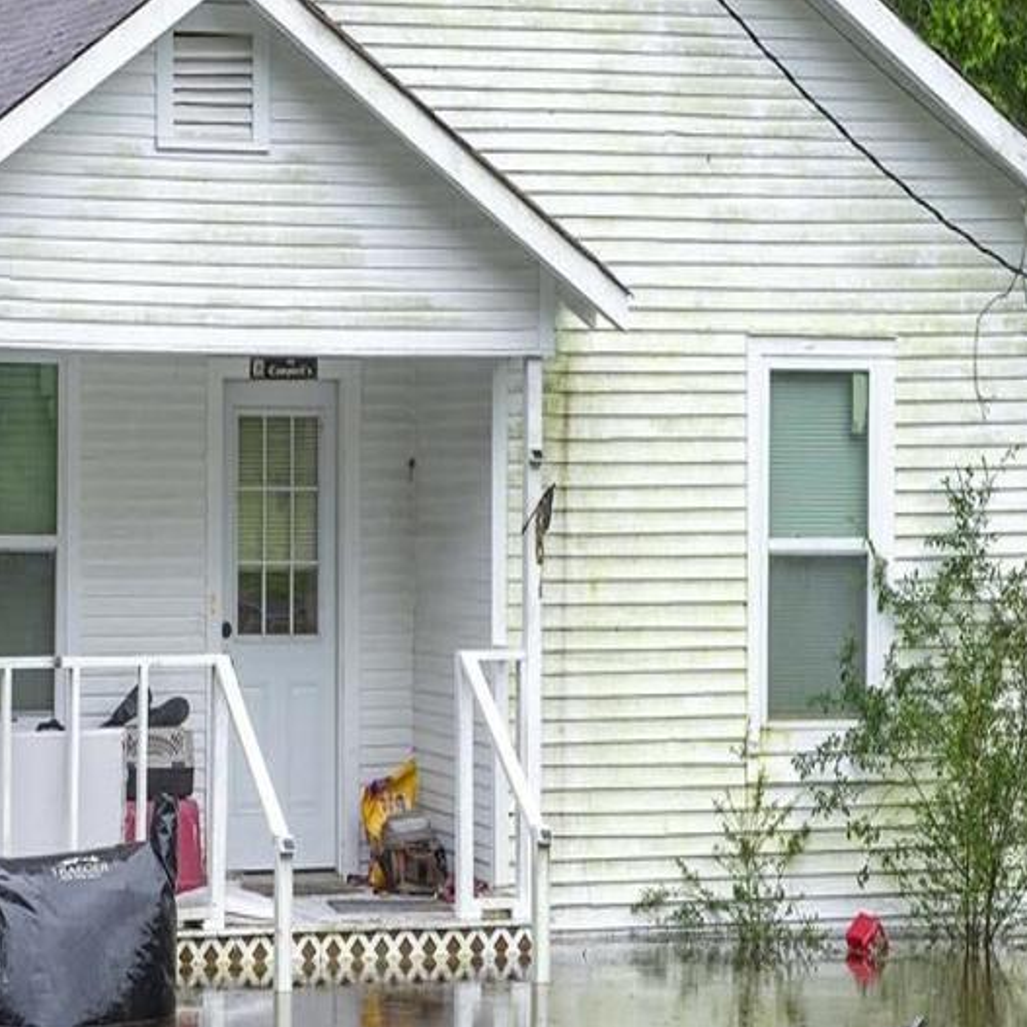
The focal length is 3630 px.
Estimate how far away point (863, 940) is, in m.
17.312
